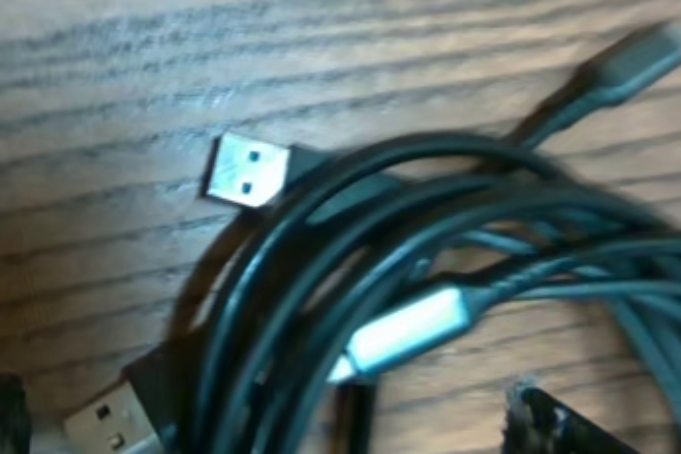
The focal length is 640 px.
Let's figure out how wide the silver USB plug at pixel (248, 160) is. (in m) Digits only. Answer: 0.013
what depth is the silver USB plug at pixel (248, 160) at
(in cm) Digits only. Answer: 11.7
